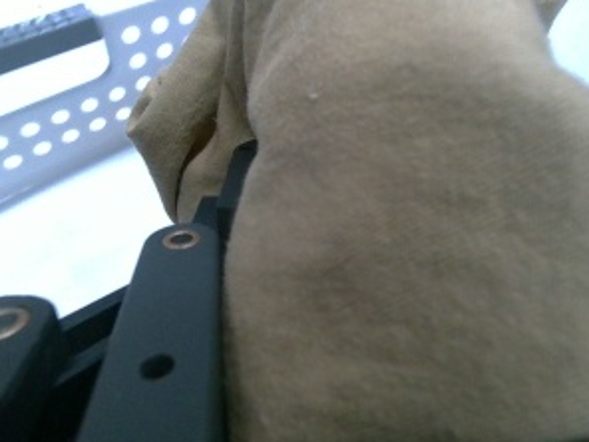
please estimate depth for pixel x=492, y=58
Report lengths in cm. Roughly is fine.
I'd estimate 6 cm.
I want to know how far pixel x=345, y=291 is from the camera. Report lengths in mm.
Maybe 63 mm.
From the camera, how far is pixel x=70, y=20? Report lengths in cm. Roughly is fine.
Pixel x=70, y=20 sits about 18 cm away.
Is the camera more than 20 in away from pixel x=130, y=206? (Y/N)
N
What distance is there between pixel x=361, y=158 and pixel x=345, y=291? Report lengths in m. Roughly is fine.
Roughly 0.02 m.
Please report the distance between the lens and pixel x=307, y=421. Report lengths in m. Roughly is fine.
Somewhere near 0.06 m.
